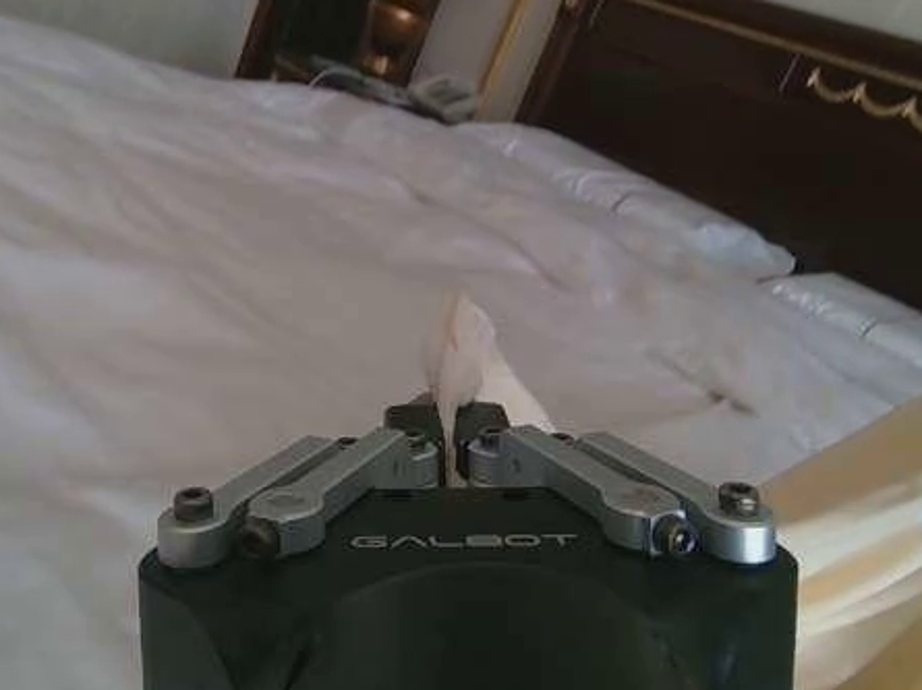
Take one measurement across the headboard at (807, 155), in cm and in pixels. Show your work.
True size ≈ 51.9 cm
Opposite edges: (778, 240), (853, 25)
Apparent size = √((853 − 778)² + (240 − 25)²) = 228 px
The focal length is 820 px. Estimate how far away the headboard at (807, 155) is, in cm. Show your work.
Depth = focal length × true size / apparent size = 820 × 51.9 / 228 = 186.7 cm
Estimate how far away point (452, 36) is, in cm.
287.0
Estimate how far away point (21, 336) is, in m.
0.51
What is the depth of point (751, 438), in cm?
82.1
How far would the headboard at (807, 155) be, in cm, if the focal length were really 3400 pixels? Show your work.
Depth = focal length × true size / apparent size = 3400 × 51.9 / 228 = 773.9 cm
